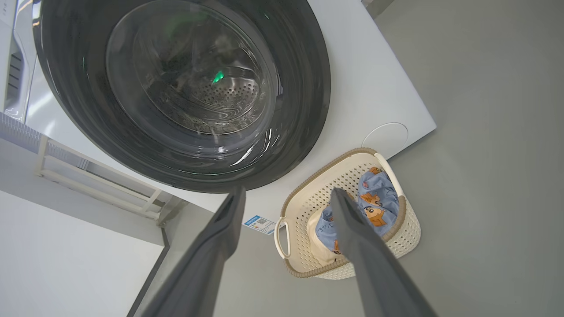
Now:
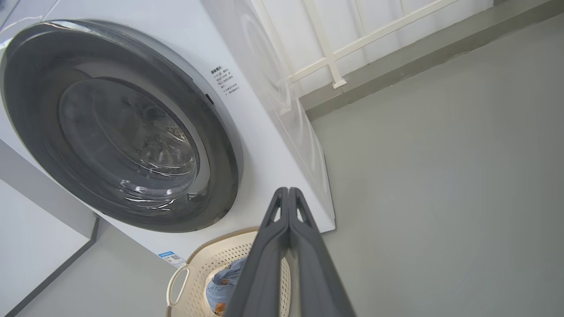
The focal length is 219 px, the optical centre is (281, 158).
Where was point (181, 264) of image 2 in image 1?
[270, 226]
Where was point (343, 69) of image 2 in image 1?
out of view
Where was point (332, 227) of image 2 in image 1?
[433, 127]
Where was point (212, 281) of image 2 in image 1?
[322, 219]
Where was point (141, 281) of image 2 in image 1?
[231, 261]
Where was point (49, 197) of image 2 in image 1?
[113, 220]
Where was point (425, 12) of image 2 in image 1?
out of view
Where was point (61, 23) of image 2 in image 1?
out of view
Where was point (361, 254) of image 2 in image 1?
[482, 139]
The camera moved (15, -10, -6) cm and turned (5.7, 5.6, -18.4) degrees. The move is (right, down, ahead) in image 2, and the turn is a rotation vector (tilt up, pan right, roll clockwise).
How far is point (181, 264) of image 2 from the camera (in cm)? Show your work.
In image 1: (270, 226)
Lens distortion: small
Without the rotation = (270, 226) rotated by (-5.7, -5.6, 18.4) degrees = (222, 241)
Parallax in x = 222 - 181 = 41 px
Pixels from centre = 222 - 281 = -59 px
Depth = (focal length × move right - pixels from centre × move ahead) / parallax = (219 × 15 - (-59) × (-6)) / 41 = (3285 - 354) / 41 = 2931 / 41 = 71.5 cm
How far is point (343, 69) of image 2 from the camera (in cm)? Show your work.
In image 1: out of view, so can't triangulate
Estimated depth ≈ 127.1 cm
